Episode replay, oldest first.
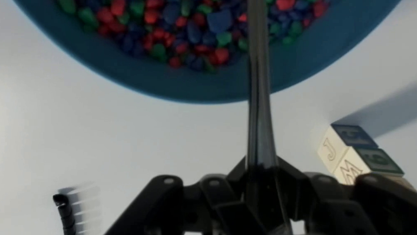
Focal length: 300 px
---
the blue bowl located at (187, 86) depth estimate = 6 inches
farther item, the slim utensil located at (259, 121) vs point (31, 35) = point (31, 35)
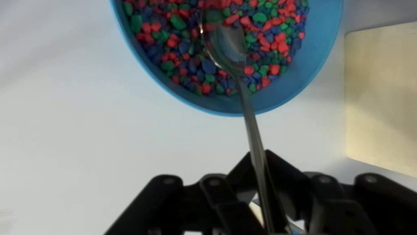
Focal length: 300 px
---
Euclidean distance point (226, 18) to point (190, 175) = 6 inches
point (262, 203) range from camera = 4 inches
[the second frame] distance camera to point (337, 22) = 9 inches
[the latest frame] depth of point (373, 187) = 5 inches
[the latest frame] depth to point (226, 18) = 9 inches
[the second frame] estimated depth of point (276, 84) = 10 inches
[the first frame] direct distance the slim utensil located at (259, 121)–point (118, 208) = 8 inches
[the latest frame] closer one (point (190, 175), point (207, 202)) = point (207, 202)
